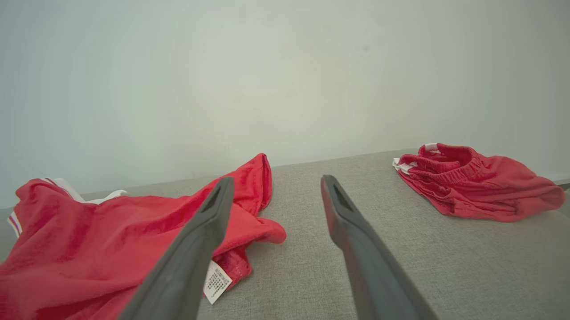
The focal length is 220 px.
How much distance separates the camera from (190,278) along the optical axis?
6.1 cm

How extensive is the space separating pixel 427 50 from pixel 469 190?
17.42 inches

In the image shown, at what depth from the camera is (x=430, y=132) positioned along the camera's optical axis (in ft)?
2.048

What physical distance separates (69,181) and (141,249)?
0.620 meters

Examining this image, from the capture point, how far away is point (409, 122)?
609 millimetres

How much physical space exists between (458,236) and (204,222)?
27.2 cm

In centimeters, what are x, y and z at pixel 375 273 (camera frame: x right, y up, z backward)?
(2.5, -2.7, -6.1)

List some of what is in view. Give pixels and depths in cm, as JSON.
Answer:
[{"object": "garment", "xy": [111, 240], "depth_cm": 23.7}]

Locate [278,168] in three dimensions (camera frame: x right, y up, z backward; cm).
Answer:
(-1.4, 1.6, -44.1)

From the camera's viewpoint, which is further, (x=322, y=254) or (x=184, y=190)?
(x=184, y=190)

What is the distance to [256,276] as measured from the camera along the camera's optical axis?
0.213 metres

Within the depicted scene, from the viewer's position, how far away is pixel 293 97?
0.565 metres

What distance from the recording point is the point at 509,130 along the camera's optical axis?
0.628 metres

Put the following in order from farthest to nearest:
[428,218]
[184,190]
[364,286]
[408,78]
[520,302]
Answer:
[408,78] > [184,190] > [428,218] > [520,302] > [364,286]

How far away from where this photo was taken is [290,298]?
0.190 m

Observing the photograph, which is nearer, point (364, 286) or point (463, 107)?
point (364, 286)

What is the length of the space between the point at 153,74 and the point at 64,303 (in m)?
0.517

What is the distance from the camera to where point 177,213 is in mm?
270
